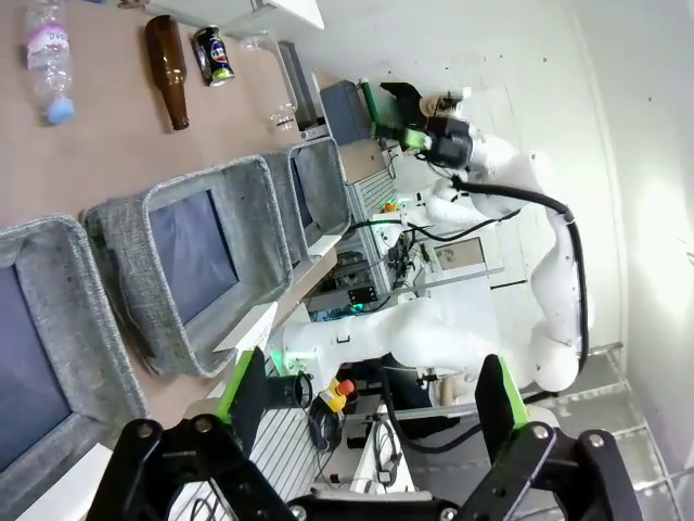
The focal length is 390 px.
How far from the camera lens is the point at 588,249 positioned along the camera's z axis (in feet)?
8.213

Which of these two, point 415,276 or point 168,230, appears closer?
point 168,230

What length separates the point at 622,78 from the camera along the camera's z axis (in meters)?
1.732

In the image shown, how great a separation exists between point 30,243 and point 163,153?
1.097ft

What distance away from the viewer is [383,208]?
211.2 cm

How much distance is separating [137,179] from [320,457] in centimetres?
83.1

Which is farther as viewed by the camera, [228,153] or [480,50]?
[480,50]

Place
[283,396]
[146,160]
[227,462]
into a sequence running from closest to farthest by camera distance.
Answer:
[227,462]
[146,160]
[283,396]

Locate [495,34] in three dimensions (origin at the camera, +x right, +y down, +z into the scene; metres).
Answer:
(1.035, -1.618, 2.272)

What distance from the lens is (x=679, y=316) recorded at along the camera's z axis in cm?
162.4

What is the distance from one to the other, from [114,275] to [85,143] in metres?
0.204

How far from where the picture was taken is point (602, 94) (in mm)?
2085

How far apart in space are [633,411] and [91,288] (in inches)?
123.17

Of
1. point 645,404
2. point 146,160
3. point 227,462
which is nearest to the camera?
point 227,462

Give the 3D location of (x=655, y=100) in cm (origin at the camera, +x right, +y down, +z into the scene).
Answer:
(162.0, -86.9, 146.1)

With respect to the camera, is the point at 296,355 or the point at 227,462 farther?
the point at 296,355

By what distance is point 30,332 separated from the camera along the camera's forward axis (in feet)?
0.957

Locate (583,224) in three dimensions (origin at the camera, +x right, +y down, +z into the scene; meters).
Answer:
(1.712, -0.304, 2.470)

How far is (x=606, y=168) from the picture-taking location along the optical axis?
7.500 feet

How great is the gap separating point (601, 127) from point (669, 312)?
132.8 centimetres

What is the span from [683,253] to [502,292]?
1424mm

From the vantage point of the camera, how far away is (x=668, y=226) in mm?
1648

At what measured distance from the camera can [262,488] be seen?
0.252 ft
